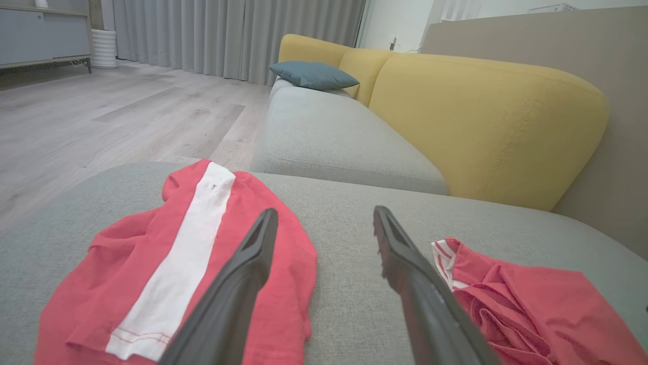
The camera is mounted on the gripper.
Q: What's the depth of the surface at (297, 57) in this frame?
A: 2.61 metres
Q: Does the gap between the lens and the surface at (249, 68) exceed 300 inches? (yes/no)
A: no
